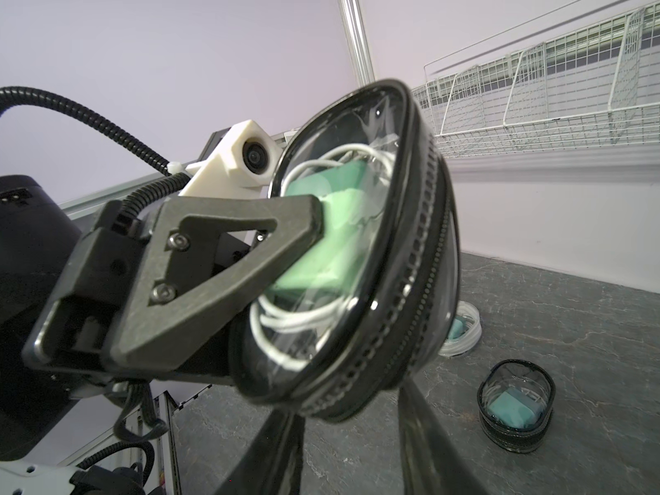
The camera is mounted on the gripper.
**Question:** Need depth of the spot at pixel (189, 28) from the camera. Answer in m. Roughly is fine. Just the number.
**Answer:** 0.54

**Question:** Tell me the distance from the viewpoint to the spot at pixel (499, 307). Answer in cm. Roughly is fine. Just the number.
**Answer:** 51

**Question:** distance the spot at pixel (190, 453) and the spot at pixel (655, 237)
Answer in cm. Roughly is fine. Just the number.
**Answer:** 82

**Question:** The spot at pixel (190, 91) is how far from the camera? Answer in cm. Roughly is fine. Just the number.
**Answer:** 56

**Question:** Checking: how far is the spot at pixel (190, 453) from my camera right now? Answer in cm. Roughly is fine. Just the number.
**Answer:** 48

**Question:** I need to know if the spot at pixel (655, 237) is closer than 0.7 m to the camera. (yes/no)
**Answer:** Yes

